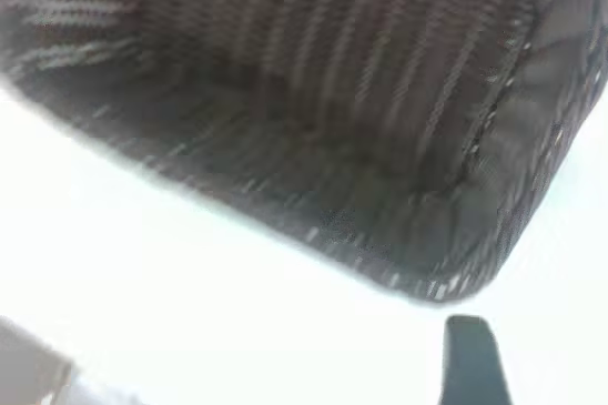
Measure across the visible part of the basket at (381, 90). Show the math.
True size ≈ 27.0 cm
Edges: (51, 113), (587, 113)
Size in pixels = 587 − 51 = 536 px
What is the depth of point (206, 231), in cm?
46.4
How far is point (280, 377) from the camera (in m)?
0.464
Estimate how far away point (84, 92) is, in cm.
38.3
